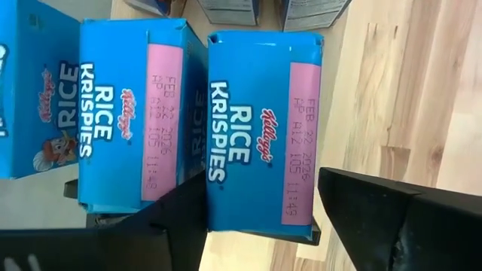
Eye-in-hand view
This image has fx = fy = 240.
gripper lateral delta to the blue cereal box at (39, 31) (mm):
101 left
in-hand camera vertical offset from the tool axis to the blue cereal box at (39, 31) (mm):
63 up
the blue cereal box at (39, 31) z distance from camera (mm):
108
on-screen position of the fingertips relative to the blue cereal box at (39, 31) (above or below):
below
